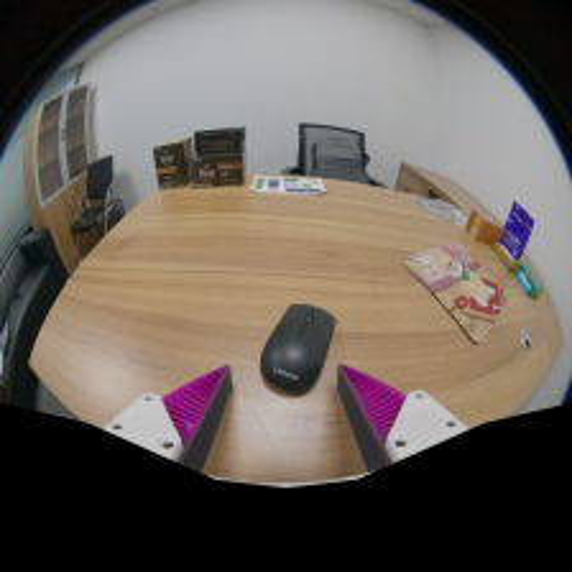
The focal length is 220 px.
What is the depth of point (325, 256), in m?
0.354
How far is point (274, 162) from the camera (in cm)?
157.6
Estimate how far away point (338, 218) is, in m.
0.454
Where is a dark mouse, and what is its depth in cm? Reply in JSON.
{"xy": [294, 353], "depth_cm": 19.9}
